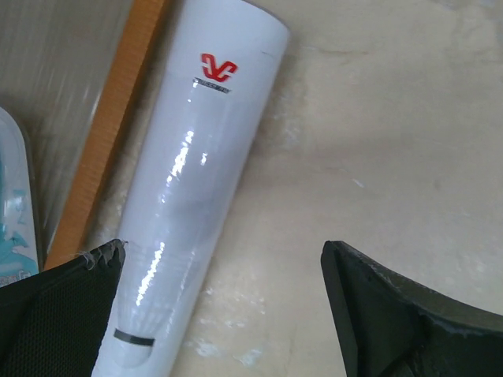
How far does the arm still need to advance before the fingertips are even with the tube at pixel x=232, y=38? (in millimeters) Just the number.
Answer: 97
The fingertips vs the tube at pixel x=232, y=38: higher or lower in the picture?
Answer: lower
